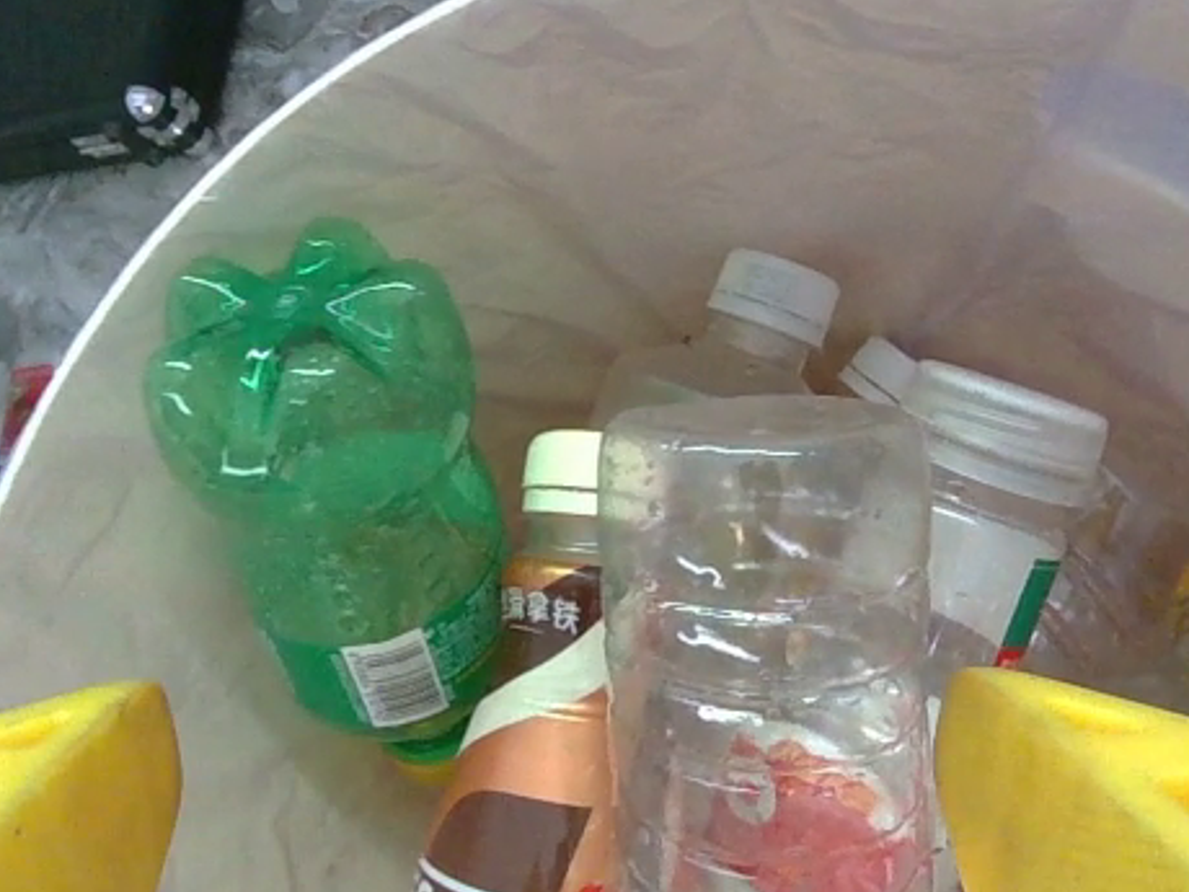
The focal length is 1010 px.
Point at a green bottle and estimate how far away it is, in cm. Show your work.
Position in the image: (334, 471)
Edge pixels: (226, 540), (481, 455)
Span in pixels = sqrt((481 - 226)**2 + (540 - 455)**2) = 269 px
Physical span ~ 5.4 cm
Distance = focal length * physical span / span in pixels = 1010 * 5.4 / 269 = 20.3 cm
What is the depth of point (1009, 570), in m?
0.20
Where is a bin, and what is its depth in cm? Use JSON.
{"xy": [569, 58], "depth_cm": 19.6}
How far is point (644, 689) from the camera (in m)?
0.18
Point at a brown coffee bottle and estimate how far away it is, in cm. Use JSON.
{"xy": [515, 859], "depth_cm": 18.4}
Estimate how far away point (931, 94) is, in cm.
18.5
